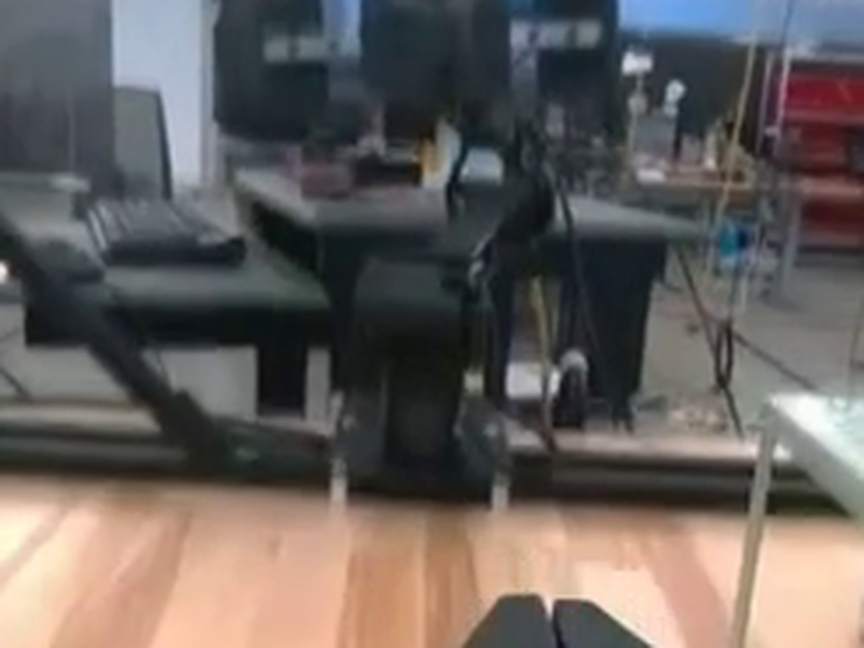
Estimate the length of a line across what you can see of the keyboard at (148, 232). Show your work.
Actual size: about 16.0 cm
Edge pixels: (92, 232), (236, 232)
Apparent size = 236 - 92 = 144 px
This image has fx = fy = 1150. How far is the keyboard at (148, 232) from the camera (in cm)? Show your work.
Distance = focal length * actual size / apparent size = 1150 * 16.0 / 144 = 127.8 cm
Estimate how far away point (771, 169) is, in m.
4.536
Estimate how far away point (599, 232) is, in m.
1.269
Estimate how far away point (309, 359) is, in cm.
115.5
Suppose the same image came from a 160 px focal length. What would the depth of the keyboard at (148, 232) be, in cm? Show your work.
Distance = focal length * actual size / apparent size = 160 * 16.0 / 144 = 17.8 cm
